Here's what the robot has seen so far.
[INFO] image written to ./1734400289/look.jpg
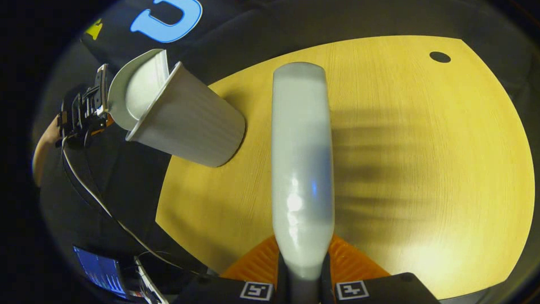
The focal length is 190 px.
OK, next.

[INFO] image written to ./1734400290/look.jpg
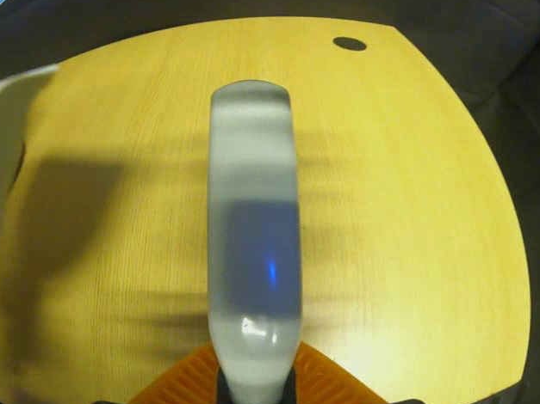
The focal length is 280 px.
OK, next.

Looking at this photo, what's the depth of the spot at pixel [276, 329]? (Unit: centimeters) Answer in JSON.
{"estimate_cm": 9.0}
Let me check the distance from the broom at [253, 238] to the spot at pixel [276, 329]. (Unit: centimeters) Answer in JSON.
{"estimate_cm": 3.9}
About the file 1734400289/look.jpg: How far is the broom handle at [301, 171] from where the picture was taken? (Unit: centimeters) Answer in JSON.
{"estimate_cm": 9.5}
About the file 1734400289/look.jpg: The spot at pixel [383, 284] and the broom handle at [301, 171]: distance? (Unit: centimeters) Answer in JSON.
{"estimate_cm": 8.0}
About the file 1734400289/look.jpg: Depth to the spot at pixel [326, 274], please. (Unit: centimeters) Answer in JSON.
{"estimate_cm": 7.5}
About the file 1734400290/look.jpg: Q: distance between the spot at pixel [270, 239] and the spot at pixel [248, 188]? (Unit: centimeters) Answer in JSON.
{"estimate_cm": 2.3}
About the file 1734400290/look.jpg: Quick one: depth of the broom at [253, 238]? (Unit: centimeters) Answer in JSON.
{"estimate_cm": 9.9}
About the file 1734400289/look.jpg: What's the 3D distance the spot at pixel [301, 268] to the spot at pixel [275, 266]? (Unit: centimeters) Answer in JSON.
{"estimate_cm": 1.6}
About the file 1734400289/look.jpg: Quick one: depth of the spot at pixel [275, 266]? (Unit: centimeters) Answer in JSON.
{"estimate_cm": 8.8}
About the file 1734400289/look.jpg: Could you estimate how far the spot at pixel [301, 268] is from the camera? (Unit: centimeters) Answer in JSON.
{"estimate_cm": 8.6}
